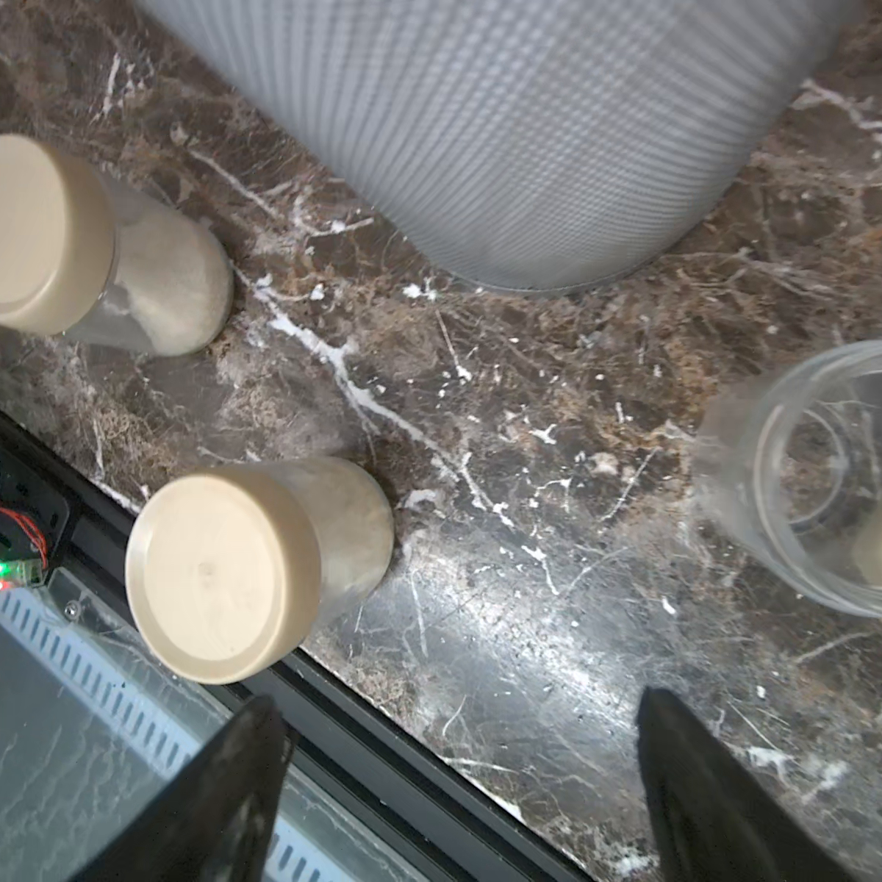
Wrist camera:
vector from the fingertips to the jar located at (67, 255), camera axes (x right, y down, z forward), in cm?
(-17.5, -12.7, 12.3)

what's the x/y/z offset of the beige lid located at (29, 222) from the fingertips in cm? camera axes: x right, y down, z forward
(-19.4, -14.1, 12.6)

